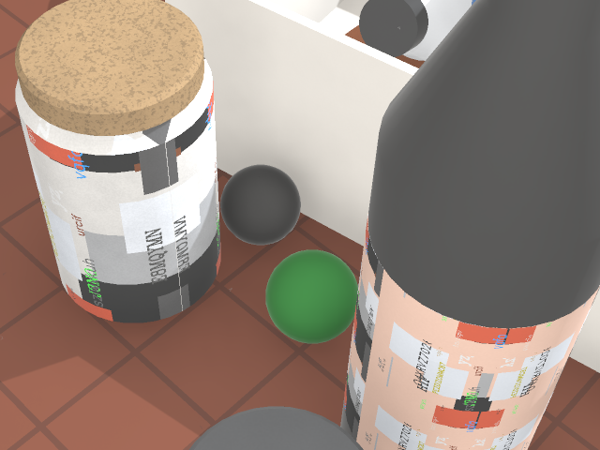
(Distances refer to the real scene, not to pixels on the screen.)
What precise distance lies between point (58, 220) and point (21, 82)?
0.068m

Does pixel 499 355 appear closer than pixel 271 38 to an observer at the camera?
Yes

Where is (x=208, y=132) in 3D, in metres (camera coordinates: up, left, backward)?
(0.038, 0.037, -0.400)

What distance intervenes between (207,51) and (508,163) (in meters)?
0.251

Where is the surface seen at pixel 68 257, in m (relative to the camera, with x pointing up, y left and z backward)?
(-0.014, 0.102, -0.432)

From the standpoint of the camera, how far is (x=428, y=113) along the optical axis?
0.259 metres

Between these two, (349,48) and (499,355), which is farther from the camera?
(349,48)

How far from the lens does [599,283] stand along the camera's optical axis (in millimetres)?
293

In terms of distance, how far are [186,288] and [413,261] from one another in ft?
0.626

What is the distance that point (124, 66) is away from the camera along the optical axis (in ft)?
1.223

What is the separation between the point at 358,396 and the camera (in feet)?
1.184

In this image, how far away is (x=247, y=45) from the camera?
0.450 metres

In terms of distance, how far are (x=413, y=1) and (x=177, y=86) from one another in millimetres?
142

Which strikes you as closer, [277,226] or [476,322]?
[476,322]

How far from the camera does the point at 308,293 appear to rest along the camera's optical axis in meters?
0.428

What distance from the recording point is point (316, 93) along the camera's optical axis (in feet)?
1.453

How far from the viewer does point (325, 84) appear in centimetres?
43.6

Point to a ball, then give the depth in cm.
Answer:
[261, 204], 46.6 cm
